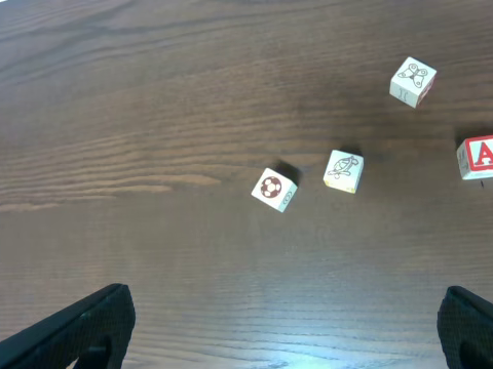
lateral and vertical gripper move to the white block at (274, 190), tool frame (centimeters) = left: 1, down: 7
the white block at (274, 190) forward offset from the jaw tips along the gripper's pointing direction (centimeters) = 21
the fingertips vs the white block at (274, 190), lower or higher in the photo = lower
